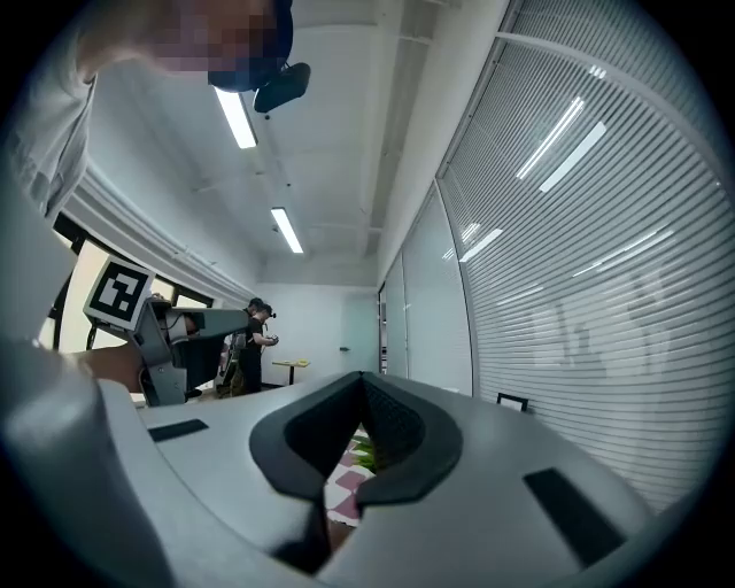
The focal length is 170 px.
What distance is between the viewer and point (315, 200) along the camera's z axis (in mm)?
2765

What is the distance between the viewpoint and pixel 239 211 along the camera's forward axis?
2.720 m

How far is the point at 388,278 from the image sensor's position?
3069 millimetres

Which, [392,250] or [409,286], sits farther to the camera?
[392,250]

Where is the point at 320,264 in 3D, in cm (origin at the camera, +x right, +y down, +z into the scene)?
(-118.6, -68.0, 436.2)

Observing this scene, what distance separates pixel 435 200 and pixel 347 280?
324.6 centimetres

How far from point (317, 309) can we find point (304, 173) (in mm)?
2838

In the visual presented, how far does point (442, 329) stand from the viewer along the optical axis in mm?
1172

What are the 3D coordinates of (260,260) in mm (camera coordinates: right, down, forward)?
(-2782, -806, 4070)

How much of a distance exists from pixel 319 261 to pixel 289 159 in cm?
266.3

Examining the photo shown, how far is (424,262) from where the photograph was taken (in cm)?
153.5

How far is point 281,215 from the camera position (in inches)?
88.28

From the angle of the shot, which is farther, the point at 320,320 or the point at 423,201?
the point at 320,320

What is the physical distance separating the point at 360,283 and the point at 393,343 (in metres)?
2.104

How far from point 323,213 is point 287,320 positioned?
2.552m

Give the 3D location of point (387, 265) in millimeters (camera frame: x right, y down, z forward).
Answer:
(367, -450, 3055)

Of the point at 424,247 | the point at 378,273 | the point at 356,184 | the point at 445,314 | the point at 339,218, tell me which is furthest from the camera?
the point at 378,273

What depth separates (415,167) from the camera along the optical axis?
1.585 meters

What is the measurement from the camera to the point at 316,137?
1.709 m

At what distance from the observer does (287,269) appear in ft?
13.876

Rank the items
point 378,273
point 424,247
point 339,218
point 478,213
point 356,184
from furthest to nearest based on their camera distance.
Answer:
1. point 378,273
2. point 339,218
3. point 356,184
4. point 424,247
5. point 478,213

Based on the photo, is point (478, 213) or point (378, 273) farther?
point (378, 273)

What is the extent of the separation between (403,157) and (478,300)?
216.1 centimetres
